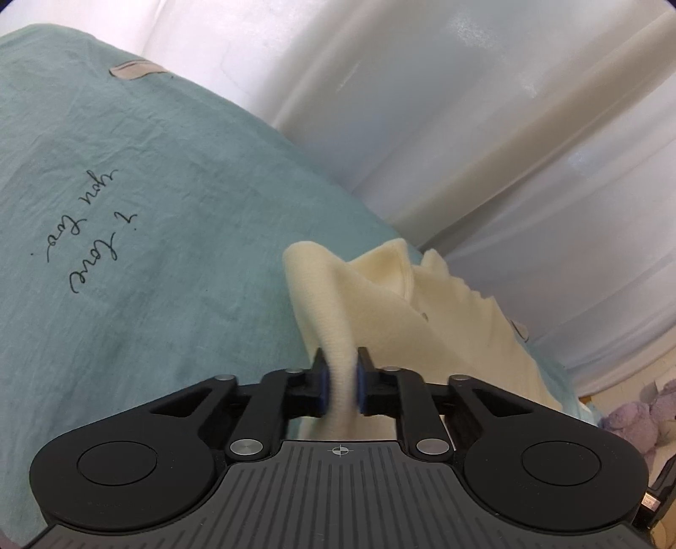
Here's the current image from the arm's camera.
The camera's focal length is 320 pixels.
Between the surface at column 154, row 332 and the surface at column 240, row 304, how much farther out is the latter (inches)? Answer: About 1.7 inches.
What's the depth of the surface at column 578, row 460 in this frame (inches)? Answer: About 1.8 inches.
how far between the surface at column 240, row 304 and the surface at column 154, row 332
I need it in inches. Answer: About 2.2 inches.
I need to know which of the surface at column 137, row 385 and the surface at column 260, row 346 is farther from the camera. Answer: The surface at column 260, row 346.
